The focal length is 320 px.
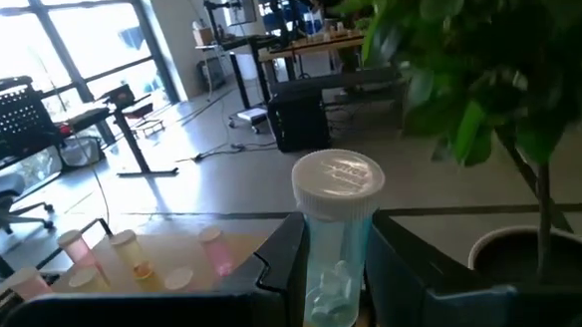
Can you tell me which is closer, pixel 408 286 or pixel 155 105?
pixel 408 286

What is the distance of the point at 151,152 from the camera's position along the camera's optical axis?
3.782 m

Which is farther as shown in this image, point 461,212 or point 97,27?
point 97,27

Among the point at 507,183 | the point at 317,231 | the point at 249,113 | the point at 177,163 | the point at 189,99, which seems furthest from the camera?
the point at 189,99

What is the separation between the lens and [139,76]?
4.878 m

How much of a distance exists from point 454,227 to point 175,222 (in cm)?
184.9

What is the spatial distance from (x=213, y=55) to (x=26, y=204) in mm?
3677

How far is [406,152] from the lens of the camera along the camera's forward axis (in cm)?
258.7

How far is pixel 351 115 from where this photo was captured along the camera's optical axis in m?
3.542

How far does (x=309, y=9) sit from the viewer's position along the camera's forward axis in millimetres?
3181

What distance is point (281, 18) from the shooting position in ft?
10.754

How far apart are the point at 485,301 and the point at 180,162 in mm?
3510

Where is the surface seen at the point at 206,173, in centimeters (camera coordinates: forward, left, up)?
(300.2, 76.6, -9.8)

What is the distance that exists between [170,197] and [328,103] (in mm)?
1680

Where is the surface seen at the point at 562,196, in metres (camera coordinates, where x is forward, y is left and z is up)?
(1.742, -1.540, -0.190)

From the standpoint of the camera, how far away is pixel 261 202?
2366 mm

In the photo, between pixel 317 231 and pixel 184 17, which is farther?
pixel 184 17

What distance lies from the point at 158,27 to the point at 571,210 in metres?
5.314

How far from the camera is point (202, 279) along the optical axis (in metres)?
0.389

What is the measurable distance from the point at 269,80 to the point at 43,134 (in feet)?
6.467

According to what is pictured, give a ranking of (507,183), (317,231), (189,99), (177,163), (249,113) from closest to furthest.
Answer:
(317,231)
(507,183)
(177,163)
(249,113)
(189,99)

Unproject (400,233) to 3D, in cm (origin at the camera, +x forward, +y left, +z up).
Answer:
(8.5, -2.9, -1.9)

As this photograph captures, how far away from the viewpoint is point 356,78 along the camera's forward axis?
2.897 m
